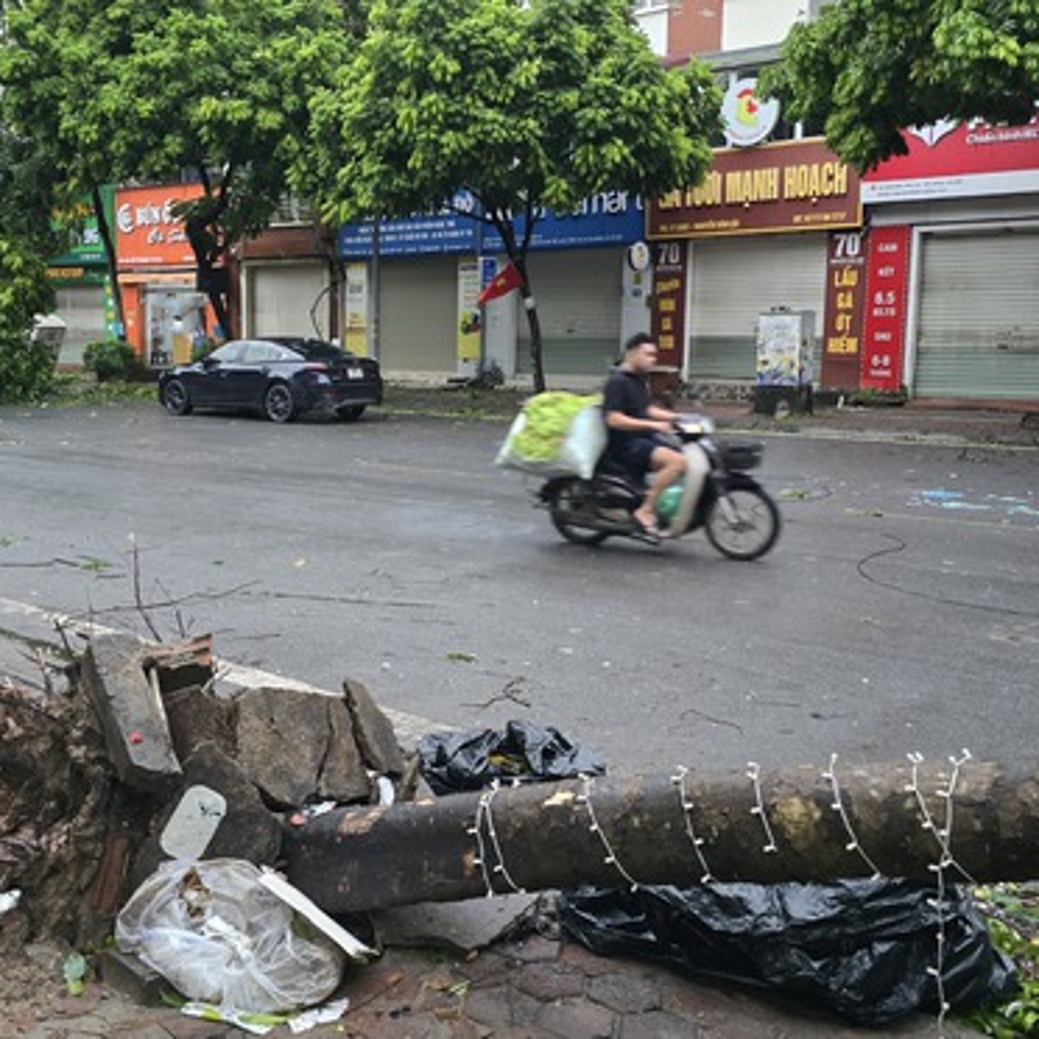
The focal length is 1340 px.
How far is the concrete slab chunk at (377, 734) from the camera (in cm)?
414.8
